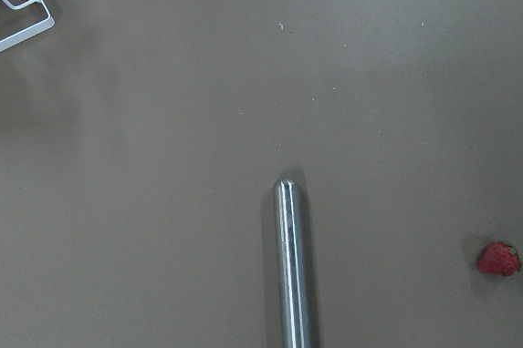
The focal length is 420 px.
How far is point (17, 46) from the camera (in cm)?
41.0
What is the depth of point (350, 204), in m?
0.401
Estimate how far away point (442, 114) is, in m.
0.431
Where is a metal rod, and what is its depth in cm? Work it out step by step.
Location: (288, 220)
Edge pixels: (278, 264), (303, 262)
Span in pixels = √((303 - 278)² + (264 - 262)²) = 25 px
Actual span ≈ 2.1 cm
Depth = focal length × actual span / span in pixels = 420 × 2.1 / 25 = 35.3 cm
